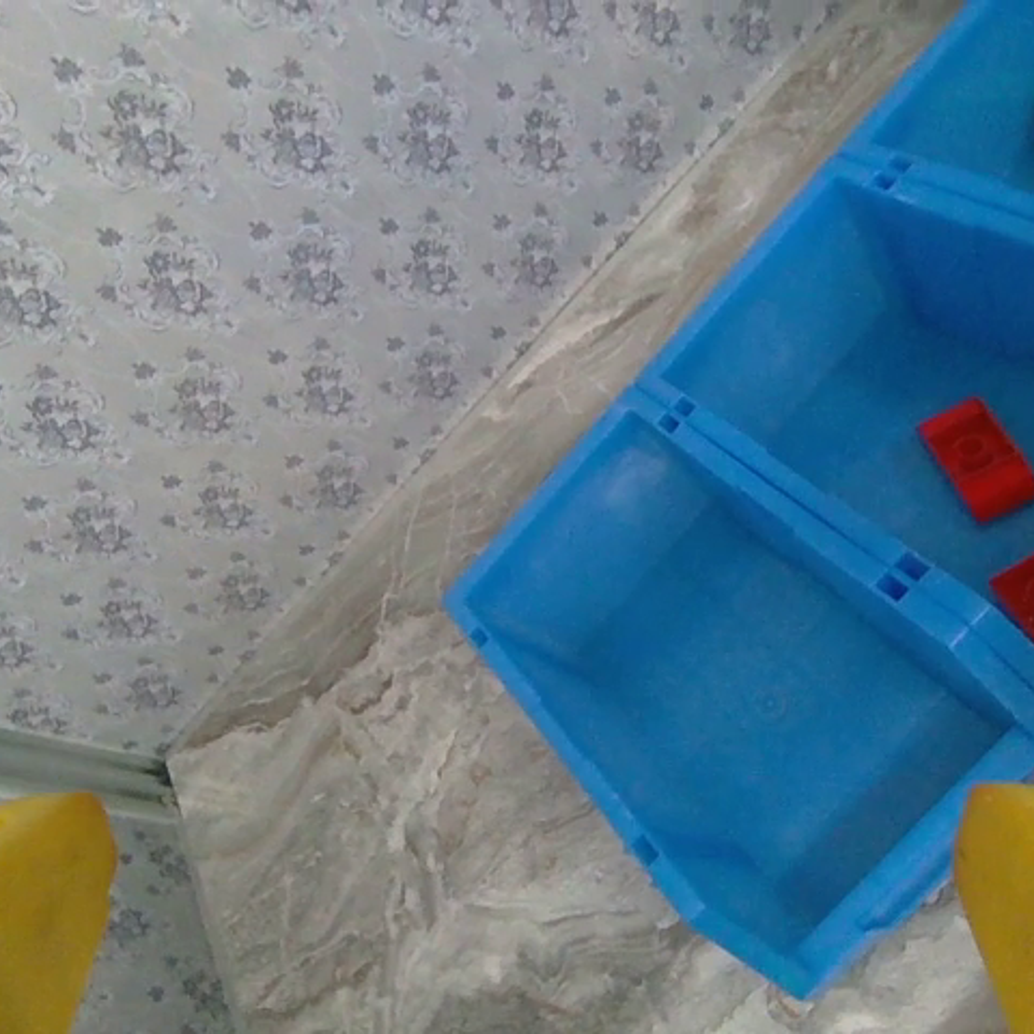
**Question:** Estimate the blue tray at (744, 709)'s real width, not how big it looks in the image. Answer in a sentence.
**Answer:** For the blue tray at (744, 709), the width is 15.3 centimeters.

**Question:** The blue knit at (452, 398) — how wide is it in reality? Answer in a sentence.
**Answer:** I don't see a blue knit.

